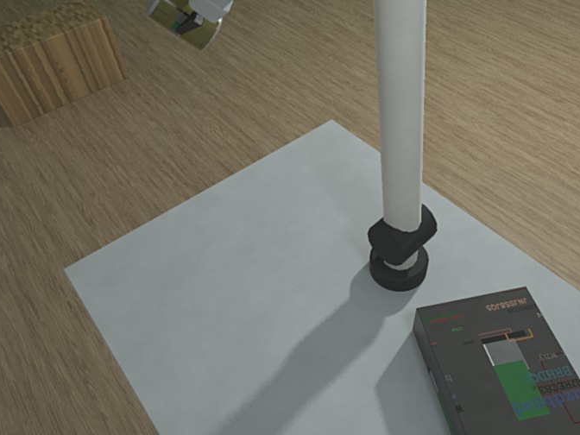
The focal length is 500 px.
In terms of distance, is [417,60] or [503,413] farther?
[503,413]

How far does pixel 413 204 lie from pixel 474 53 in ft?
6.580

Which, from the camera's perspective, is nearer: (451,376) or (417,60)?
(417,60)

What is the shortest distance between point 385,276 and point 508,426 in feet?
0.859

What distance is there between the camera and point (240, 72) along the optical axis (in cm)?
242.9

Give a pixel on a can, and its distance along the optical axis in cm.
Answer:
[176, 15], 83.4 cm

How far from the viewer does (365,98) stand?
2.204 meters

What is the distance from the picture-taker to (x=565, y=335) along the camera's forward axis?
70.2cm

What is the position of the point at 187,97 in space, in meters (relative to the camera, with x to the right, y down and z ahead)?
(-0.467, -0.547, 2.320)

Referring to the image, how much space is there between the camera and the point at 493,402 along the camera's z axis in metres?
0.591

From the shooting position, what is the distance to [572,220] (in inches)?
65.28

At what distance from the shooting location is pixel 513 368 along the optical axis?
2.019ft

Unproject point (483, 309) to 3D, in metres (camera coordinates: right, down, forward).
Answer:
(0.262, 0.124, 0.674)

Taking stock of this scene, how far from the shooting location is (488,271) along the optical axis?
784 millimetres

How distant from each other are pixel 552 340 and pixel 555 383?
0.193 ft

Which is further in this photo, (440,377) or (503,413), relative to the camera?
(440,377)

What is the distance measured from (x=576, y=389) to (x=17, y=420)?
1.371 meters

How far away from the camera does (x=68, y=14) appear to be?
2.290 meters
